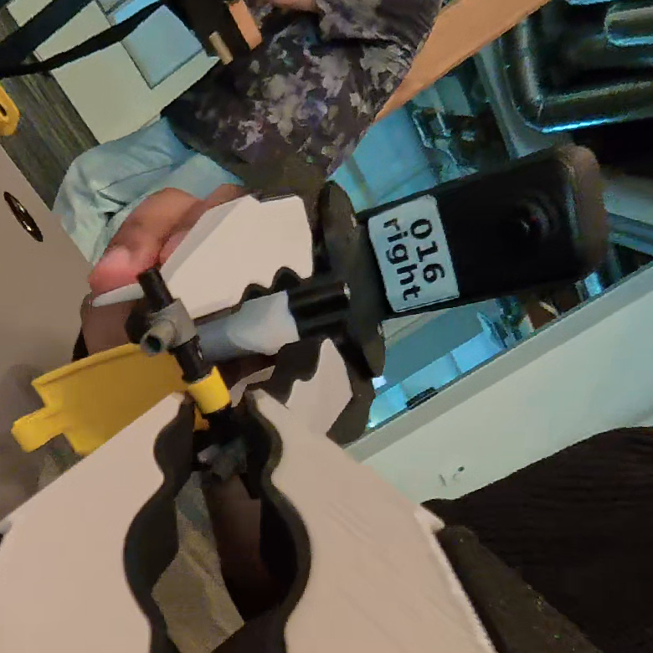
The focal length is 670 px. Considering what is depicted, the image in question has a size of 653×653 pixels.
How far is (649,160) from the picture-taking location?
399.6 centimetres

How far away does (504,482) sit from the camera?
1.222ft

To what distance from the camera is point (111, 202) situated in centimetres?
186.8

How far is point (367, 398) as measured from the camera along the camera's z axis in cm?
26.1

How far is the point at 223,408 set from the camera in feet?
0.48

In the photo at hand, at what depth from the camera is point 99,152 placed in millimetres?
1898
